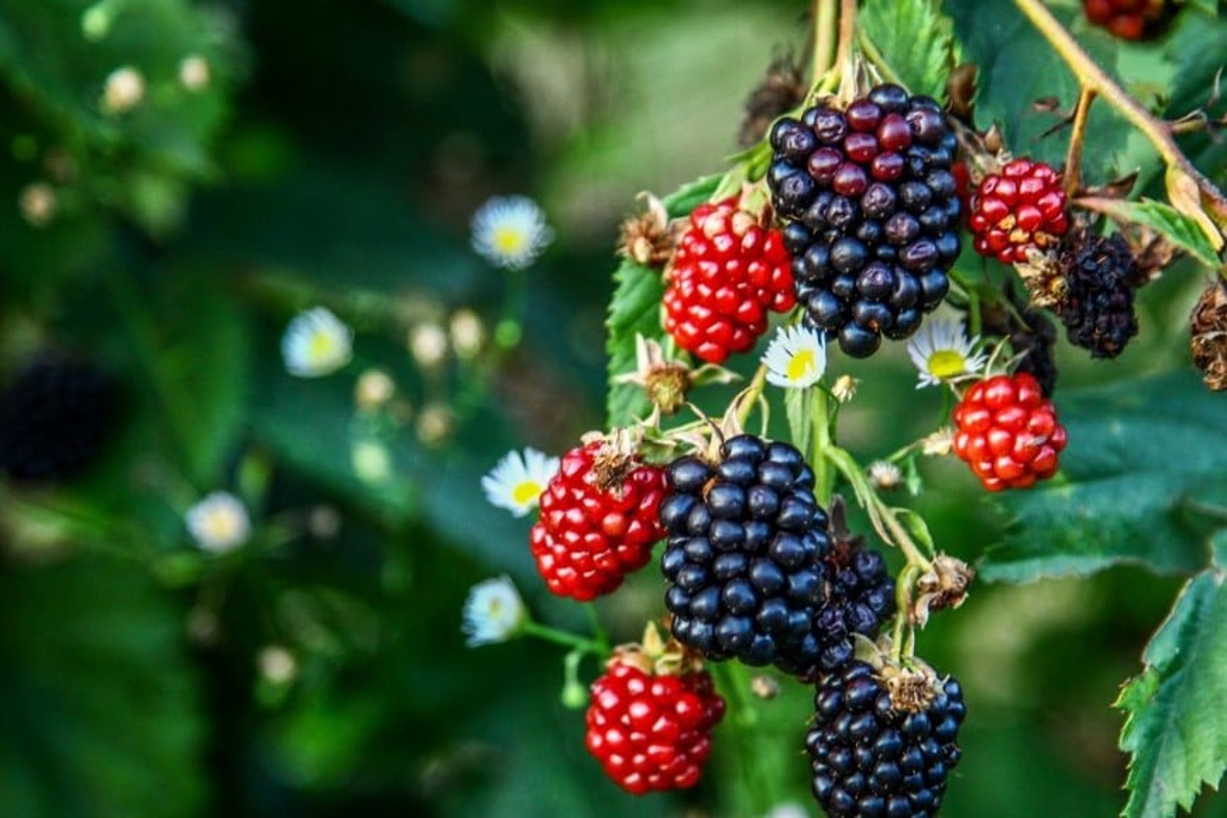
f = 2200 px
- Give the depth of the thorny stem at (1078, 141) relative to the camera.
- ~22.7 cm.
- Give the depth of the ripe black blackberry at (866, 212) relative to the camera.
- ~22.0 cm.
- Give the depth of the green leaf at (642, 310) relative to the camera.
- ~24.4 cm.
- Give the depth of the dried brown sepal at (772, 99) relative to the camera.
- ~25.3 cm.
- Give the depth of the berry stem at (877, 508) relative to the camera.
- ~23.1 cm.
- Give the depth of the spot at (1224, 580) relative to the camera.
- ~24.7 cm.
